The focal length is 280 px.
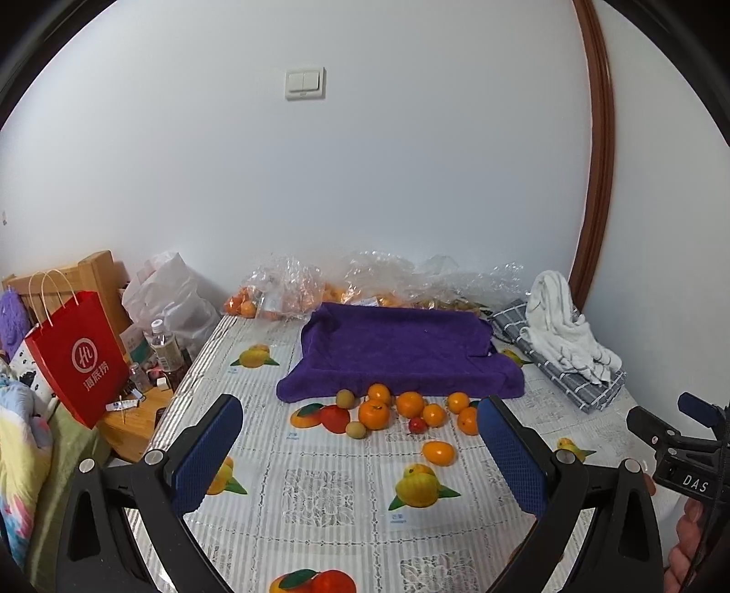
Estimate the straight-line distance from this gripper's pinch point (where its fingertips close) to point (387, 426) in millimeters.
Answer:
263

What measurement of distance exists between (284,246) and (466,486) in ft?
1.994

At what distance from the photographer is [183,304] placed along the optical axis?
56.3cm

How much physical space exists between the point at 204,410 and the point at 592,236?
996 mm

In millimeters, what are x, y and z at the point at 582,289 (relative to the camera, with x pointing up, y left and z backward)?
(81, -668, -651)

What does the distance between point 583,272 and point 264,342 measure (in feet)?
2.864

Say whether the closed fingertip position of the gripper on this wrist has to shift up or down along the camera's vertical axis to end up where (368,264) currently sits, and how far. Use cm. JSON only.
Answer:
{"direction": "up", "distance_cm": 15.1}

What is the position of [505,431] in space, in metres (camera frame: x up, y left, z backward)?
(-0.041, -0.052, -0.086)

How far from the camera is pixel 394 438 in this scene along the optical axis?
0.346 metres

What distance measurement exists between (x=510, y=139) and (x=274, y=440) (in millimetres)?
775

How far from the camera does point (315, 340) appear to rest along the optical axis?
469mm

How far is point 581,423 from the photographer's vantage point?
1.122ft

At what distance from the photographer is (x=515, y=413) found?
0.379m

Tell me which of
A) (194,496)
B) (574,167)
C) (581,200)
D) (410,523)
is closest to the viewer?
(194,496)

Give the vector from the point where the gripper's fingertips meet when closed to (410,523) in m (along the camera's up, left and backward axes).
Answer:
(-0.187, -0.053, -0.107)

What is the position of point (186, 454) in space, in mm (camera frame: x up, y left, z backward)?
(-42, 53, -66)

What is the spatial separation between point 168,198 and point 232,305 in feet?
1.195

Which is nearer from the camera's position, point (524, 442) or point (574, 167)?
point (524, 442)

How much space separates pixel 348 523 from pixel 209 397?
276 millimetres

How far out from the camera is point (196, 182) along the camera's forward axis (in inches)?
21.65

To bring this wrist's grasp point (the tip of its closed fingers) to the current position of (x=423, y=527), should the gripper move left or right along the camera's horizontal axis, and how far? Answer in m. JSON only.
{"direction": "right", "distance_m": 0.067}

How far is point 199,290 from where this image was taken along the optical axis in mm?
696

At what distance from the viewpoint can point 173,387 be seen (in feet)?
1.744

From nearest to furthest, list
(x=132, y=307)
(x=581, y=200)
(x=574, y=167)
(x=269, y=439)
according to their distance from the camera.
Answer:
(x=269, y=439)
(x=132, y=307)
(x=574, y=167)
(x=581, y=200)

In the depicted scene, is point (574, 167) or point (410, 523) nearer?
point (410, 523)

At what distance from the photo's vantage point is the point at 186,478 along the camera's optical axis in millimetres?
61

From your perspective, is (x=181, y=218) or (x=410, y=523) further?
(x=181, y=218)
